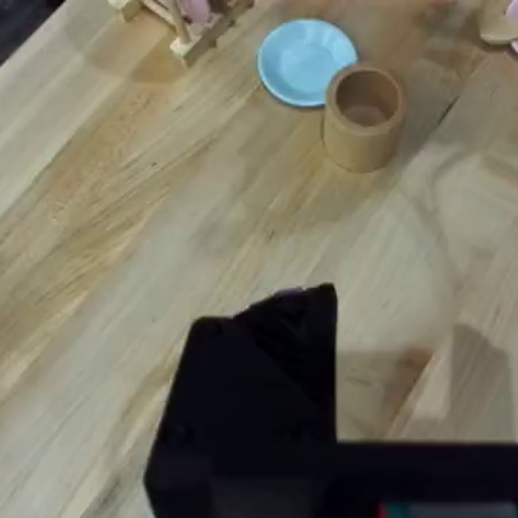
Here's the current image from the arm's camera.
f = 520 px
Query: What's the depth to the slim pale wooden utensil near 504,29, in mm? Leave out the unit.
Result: 423
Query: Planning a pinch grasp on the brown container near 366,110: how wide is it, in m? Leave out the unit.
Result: 0.054
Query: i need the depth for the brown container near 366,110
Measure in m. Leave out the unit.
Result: 0.398
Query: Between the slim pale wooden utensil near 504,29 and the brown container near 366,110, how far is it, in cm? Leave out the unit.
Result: 13.6
